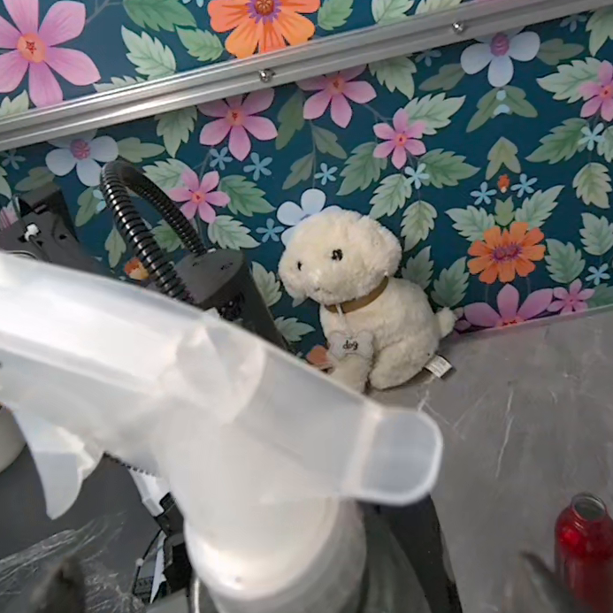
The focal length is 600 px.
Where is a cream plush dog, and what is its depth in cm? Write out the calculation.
Location: (338, 266)
Edge pixels: (301, 222), (415, 374)
Apparent size = sqrt((415 - 301)^2 + (374 - 222)^2) = 190 px
True size ≈ 22.7 cm
Distance = focal length * true size / apparent size = 600 * 22.7 / 190 = 71.7 cm
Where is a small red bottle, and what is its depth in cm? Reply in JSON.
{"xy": [586, 532], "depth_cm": 45.6}
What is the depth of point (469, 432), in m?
0.68
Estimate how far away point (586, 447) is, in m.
0.64
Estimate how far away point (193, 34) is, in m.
0.65
